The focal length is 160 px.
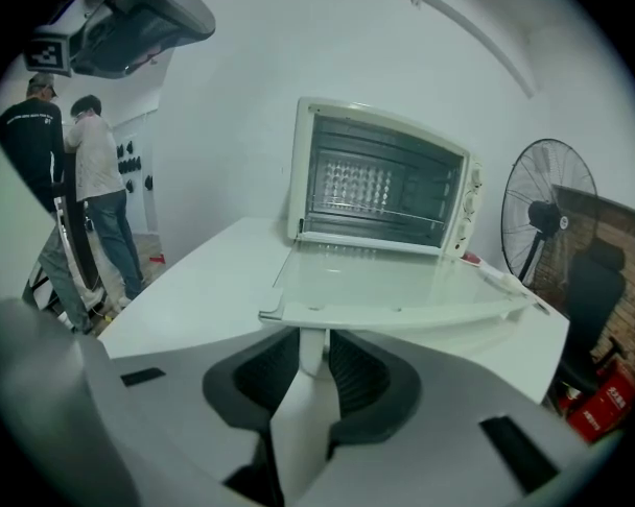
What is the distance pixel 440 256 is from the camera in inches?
12.48

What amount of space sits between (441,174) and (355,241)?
0.282 meters

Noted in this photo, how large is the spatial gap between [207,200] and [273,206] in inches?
9.76

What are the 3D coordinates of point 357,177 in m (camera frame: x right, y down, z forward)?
(0.129, -0.243, 0.467)

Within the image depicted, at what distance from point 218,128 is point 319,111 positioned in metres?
0.422

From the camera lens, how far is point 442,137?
8.25 inches

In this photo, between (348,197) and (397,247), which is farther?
(348,197)

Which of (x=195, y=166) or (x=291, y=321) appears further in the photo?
(x=195, y=166)

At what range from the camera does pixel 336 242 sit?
1.002 feet

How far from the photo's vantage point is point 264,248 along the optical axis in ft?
1.010

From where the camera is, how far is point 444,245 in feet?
1.019

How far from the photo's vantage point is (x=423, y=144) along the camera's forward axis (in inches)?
9.78

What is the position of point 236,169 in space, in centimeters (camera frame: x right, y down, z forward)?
(-27.2, -28.3, 45.7)

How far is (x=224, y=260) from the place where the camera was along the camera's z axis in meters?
0.248

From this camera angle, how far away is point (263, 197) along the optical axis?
19.96 inches

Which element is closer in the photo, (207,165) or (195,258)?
(195,258)

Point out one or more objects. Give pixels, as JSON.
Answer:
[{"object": "door", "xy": [391, 279]}, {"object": "handle", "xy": [400, 318]}]

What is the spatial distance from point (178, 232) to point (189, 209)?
0.118 meters
